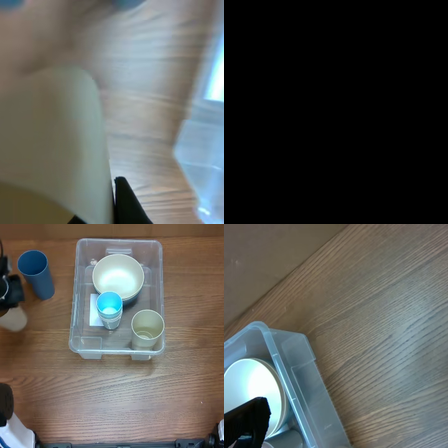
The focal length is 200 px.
Is it the case that point (380,243) lies farther from the camera than point (324,302)? Yes or no? No
Is it the case that point (393,245) lies farther from the camera than point (292,259)? Yes or no? No
Is it the case that point (410,312) lies farther from the camera than point (311,281)? Yes or no? No
